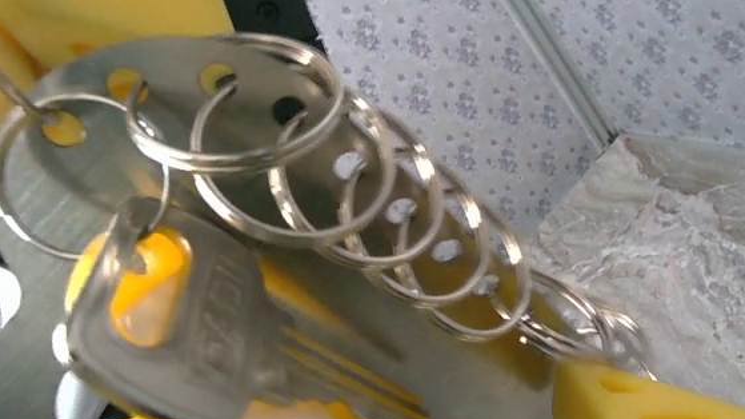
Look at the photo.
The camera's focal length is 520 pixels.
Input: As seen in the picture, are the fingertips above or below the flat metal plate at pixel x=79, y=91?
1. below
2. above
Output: 1. below
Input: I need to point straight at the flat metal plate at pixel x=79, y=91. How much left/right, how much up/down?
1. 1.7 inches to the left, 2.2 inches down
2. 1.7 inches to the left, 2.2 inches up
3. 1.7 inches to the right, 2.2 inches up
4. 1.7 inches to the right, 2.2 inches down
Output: 2. 1.7 inches to the left, 2.2 inches up
